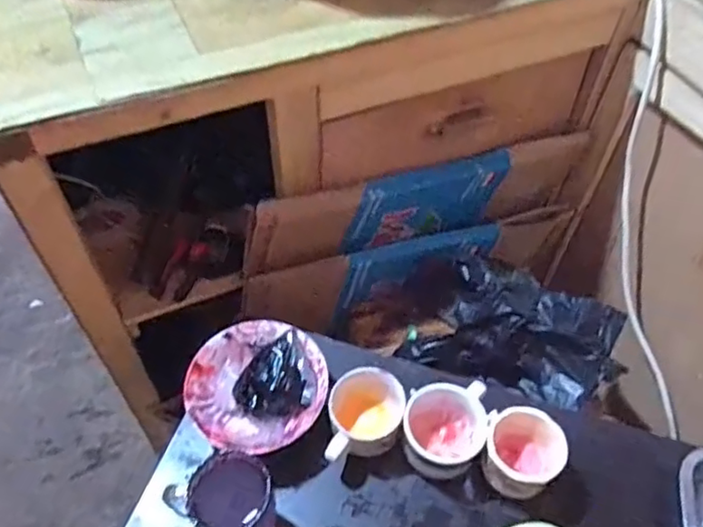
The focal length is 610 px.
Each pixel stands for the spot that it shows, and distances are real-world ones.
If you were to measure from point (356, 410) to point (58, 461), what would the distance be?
951 millimetres

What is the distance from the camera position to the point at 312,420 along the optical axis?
0.654m

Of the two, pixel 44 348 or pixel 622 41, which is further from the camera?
pixel 44 348

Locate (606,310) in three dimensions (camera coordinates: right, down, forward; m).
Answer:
(0.329, 0.060, 0.784)

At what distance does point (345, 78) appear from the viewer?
67.9 cm

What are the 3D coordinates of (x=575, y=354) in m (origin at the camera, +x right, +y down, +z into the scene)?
(0.283, 0.115, 0.769)

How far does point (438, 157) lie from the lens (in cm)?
81.9

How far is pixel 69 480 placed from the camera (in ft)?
4.381

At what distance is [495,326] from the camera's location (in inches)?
31.32

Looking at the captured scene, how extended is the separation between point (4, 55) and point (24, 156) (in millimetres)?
128

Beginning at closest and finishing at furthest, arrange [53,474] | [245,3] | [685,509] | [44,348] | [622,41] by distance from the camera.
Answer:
1. [685,509]
2. [245,3]
3. [622,41]
4. [53,474]
5. [44,348]

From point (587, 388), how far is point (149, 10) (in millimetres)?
683

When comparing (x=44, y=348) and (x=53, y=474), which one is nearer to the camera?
(x=53, y=474)

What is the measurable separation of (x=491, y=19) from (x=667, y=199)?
371mm

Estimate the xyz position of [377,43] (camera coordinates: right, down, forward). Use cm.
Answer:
(2.8, -24.1, 66.4)

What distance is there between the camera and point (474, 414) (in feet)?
2.124

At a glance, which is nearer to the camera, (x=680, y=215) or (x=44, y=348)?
(x=680, y=215)

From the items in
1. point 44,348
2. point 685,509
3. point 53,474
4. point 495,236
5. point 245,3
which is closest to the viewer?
point 685,509

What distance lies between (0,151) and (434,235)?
568mm

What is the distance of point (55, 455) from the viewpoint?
1364mm

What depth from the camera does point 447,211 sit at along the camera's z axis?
0.888m

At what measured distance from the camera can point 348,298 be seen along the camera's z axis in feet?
2.952

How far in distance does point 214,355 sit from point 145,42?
0.348m
